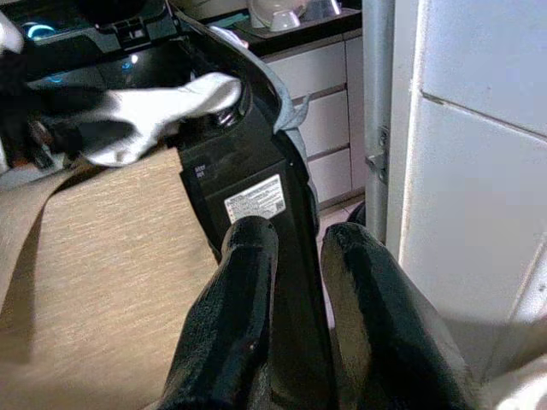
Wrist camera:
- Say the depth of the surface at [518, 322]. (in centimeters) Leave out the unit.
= 25.2
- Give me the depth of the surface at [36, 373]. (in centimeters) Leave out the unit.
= 33.2
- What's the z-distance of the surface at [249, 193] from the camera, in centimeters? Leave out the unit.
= 34.1
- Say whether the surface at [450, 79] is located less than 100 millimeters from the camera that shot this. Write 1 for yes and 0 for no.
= 0
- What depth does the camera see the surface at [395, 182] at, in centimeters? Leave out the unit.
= 31.5
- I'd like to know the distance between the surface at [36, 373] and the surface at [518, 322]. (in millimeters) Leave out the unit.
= 424
